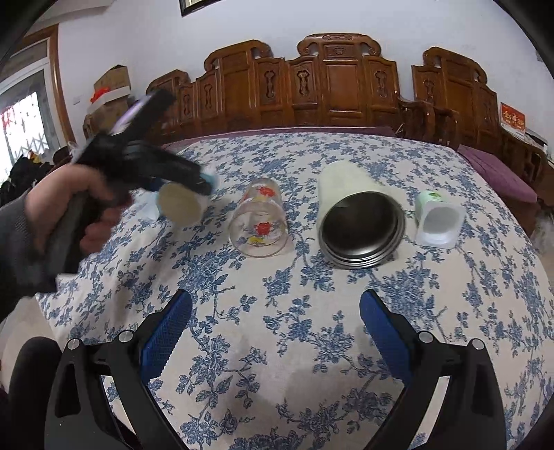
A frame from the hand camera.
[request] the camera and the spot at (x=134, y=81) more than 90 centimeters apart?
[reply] Yep
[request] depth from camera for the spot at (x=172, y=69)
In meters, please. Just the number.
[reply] 1.254
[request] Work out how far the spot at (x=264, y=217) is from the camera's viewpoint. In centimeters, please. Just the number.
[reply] 27.6
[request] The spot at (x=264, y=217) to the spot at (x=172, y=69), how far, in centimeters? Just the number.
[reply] 190.7
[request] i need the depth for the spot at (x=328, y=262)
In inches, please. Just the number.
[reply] 9.2
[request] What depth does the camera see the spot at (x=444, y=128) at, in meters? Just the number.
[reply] 0.574
